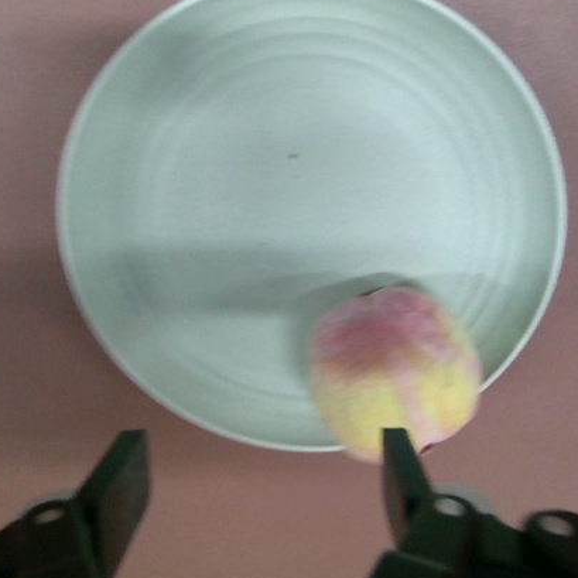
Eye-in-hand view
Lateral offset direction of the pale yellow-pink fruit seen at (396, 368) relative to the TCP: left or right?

right

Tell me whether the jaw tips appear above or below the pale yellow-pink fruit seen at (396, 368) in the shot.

The jaw tips appear below the pale yellow-pink fruit seen at (396, 368) in the shot.

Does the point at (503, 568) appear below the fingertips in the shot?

Yes.

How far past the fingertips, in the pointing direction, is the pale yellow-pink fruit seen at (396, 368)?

Looks like 56 millimeters.

